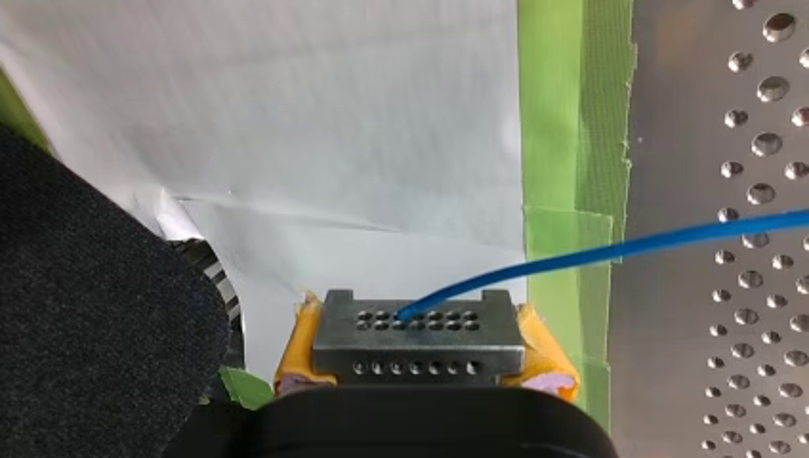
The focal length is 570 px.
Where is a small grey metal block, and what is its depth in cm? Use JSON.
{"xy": [456, 348], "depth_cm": 10.5}
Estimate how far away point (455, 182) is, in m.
0.278
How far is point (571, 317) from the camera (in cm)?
28.9
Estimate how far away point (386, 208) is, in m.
0.317
